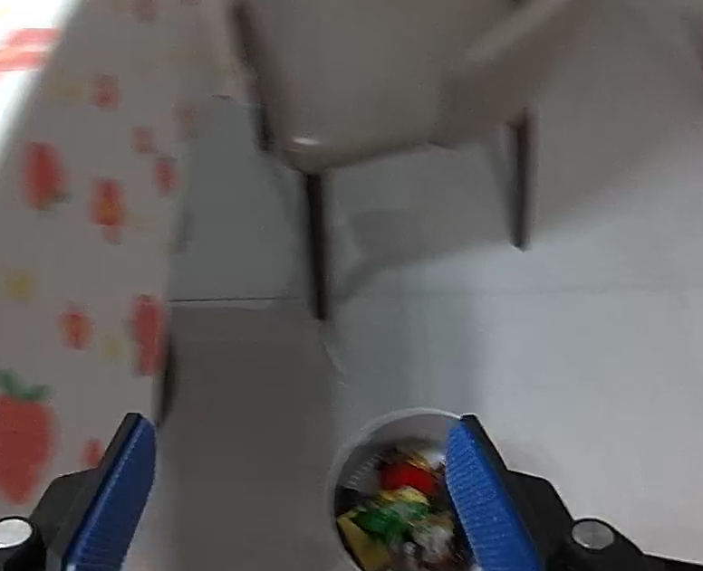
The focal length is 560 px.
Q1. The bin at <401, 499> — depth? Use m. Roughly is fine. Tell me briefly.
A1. From the viewpoint of this photo, the bin at <401, 499> is 0.77 m away.

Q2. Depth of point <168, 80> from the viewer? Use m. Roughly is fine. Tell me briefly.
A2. The camera is separated from point <168, 80> by 0.55 m.

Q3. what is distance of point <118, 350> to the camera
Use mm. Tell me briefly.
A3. The estimated depth of point <118, 350> from the camera is 427 mm.

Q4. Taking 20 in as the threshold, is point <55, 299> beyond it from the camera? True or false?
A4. False

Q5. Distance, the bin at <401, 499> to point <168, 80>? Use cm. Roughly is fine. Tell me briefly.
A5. A string stretched from the bin at <401, 499> to point <168, 80> would measure 64 cm.

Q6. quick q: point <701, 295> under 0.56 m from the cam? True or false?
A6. False

